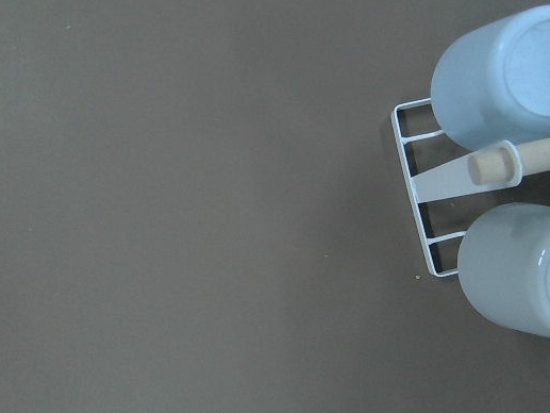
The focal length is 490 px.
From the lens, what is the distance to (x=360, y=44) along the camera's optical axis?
385 mm

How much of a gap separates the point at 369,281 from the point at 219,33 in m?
0.226

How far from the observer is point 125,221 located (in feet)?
1.268

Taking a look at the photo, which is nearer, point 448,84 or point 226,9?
point 448,84

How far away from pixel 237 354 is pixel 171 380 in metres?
0.054

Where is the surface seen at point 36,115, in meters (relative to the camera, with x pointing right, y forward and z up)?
(-0.188, 0.393, 0.072)

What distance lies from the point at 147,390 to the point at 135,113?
0.214 metres

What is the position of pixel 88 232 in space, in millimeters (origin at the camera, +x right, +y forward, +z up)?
(-145, 387, -20)

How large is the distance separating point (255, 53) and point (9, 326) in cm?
28.6

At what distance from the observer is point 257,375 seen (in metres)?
0.376

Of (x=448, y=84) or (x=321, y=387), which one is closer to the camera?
(x=448, y=84)

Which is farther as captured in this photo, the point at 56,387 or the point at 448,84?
the point at 56,387

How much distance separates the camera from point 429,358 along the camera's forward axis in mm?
371

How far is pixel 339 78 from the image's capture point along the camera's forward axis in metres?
0.385

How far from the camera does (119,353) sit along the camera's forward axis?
38.2 centimetres

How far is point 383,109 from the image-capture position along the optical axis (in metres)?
0.382

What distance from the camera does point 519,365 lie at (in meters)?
0.368

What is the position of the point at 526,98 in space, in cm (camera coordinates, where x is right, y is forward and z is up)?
(11.4, 22.3, 4.9)

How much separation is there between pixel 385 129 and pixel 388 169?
0.103 ft

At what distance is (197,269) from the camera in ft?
1.255

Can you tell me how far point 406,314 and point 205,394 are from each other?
0.540 ft
